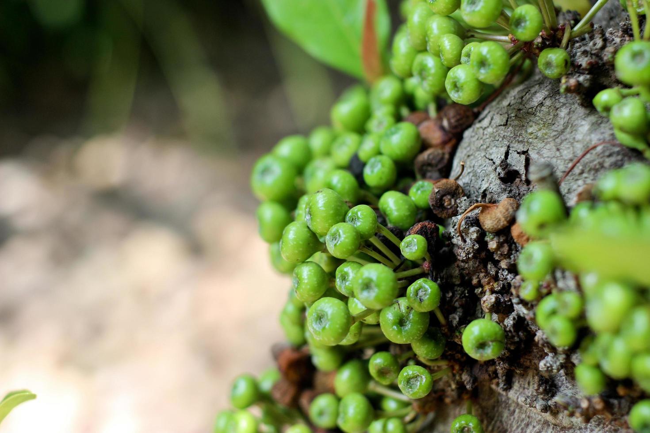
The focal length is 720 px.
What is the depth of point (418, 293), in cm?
27.3
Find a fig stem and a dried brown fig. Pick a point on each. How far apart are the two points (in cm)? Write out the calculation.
Fig stem: pixel (582, 156), depth ~ 27.0 cm
Dried brown fig: pixel (492, 215), depth ~ 27.6 cm
Gap in the image plane ~ 3.9 cm
Depth gap = 27.6 - 27.0 = 0.6 cm
Straight-line distance = sqrt(gap in the image plane**2 + depth gap**2) = sqrt(3.9**2 + 0.6**2) = 3.9 cm
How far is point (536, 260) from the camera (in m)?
0.238
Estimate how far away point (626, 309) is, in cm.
21.2
